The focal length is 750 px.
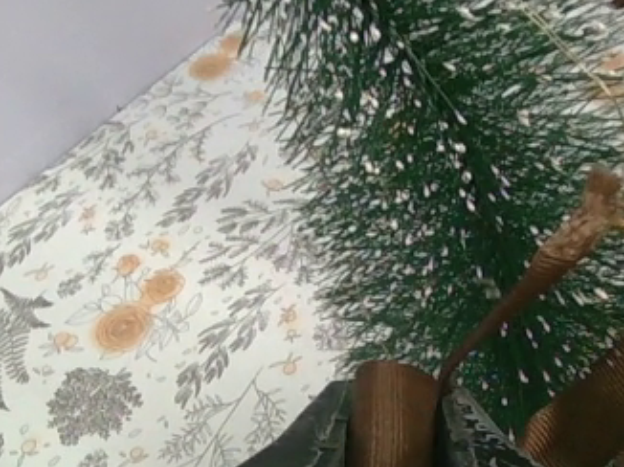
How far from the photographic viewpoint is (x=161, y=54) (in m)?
0.720

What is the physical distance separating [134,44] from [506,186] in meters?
0.585

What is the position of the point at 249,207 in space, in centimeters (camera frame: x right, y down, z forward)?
(-4.6, -1.9, 59.3)

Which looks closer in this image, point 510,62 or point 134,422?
point 510,62

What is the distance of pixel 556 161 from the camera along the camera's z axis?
0.158 meters

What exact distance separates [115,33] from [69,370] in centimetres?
30.3

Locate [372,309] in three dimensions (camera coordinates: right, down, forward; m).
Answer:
(0.015, 0.018, 0.177)

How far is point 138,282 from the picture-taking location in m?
0.561

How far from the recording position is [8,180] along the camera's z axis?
2.114 feet

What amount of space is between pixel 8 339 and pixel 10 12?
24.1 centimetres

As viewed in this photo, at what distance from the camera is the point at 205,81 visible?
2.335 ft

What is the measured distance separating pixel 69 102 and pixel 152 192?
4.41 inches

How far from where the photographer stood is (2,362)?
534mm

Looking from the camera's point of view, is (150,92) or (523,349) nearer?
(523,349)

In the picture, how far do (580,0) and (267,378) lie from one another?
37.6 centimetres

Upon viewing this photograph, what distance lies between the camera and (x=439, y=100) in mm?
153

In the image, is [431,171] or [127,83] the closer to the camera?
[431,171]

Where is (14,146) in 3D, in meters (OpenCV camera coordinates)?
(-0.235, -0.068, 0.636)

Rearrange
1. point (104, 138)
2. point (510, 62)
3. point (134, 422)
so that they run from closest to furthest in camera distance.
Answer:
point (510, 62), point (134, 422), point (104, 138)

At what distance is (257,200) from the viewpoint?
59.7 centimetres

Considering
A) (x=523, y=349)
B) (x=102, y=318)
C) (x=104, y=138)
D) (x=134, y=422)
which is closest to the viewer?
(x=523, y=349)

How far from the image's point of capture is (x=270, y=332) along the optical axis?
51.0 centimetres

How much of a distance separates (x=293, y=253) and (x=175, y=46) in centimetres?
27.9
